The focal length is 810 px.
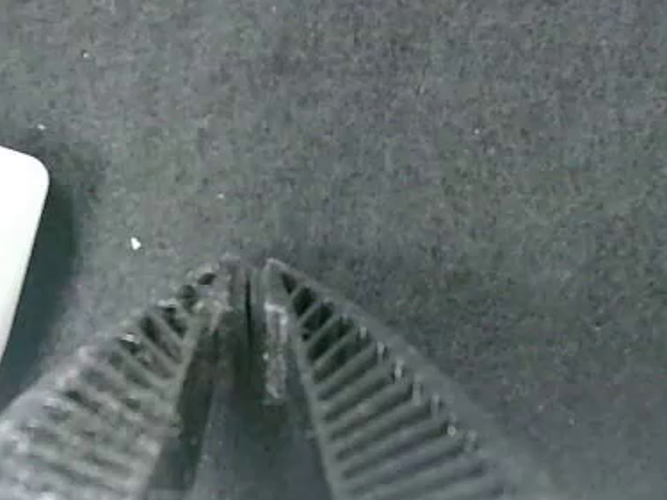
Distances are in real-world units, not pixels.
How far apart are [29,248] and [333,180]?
0.052 meters

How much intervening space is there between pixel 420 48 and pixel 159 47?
0.045 meters

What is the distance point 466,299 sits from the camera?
0.138 metres

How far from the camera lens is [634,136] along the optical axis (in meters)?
0.138

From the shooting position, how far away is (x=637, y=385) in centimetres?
13.9

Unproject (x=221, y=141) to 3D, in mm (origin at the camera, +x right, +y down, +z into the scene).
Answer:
(-19, -19, 138)

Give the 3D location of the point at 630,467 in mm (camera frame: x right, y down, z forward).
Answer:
(48, 35, 139)

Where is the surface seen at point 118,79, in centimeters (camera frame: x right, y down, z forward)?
(-3.8, -3.0, 13.7)

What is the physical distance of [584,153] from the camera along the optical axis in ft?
0.452

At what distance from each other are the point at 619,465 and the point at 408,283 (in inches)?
1.77

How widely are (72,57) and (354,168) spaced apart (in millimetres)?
53

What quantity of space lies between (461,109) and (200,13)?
0.158ft

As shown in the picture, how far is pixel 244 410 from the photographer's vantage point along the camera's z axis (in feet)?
0.429

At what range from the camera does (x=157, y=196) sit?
138 millimetres

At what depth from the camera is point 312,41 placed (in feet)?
0.451

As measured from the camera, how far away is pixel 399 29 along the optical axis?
5.41 inches

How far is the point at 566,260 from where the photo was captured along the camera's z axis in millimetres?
138

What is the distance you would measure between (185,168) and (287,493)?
5.6 cm
